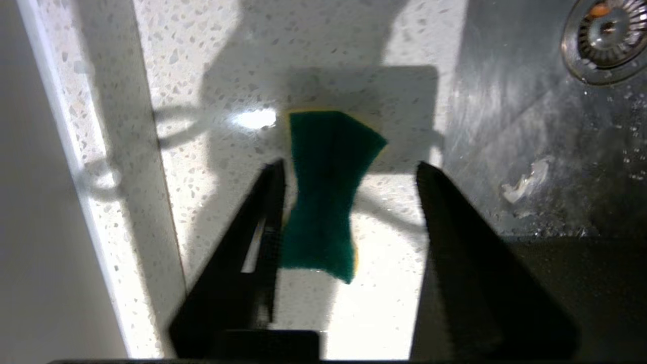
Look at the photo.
### what is distance of the point at column 200, row 82 to the camera
I need it in meters.
0.178 metres

### depth check: the point at column 240, row 114 beyond the point at column 563, row 205?
no

### hey which is further back, the point at column 532, row 199 or the point at column 447, row 45
the point at column 532, row 199

### The point at column 200, row 82 and the point at column 532, row 199: distance in meters?
0.414 metres

### Estimate depth: the point at column 153, row 24. I need it in meters.
0.168 metres

### Depth reading at the point at column 127, row 233 in meters?
0.159 metres

